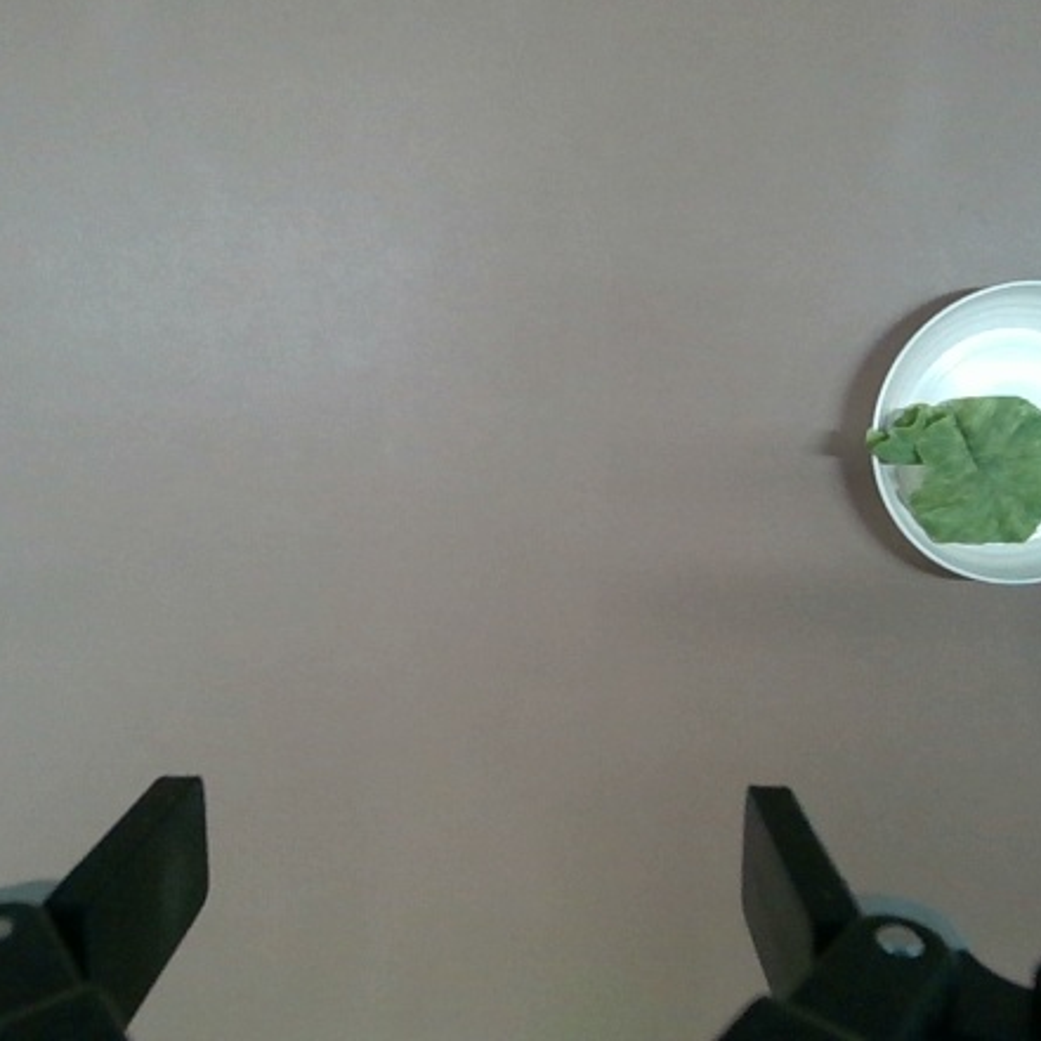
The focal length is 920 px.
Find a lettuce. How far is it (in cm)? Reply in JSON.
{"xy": [985, 452], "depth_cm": 59.8}
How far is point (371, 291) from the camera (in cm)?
61.1
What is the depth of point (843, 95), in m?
0.590
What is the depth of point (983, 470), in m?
0.600
